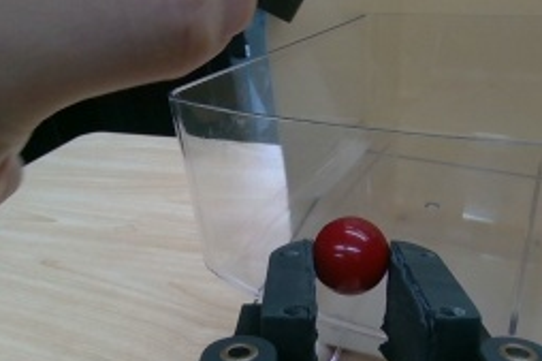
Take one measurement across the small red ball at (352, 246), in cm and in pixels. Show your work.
True size: about 1.8 cm
Endpoints: (352, 216), (352, 293)
Size in pixels = 293 - 216 = 77 px
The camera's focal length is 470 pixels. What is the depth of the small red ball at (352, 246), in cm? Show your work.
Depth = focal length * true size / size in pixels = 470 * 1.8 / 77 = 11.0 cm
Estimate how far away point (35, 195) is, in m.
0.459
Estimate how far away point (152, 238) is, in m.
0.384
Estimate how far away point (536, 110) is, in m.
0.321
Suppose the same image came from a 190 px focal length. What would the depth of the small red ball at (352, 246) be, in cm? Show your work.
Depth = focal length * true size / size in pixels = 190 * 1.8 / 77 = 4.4 cm
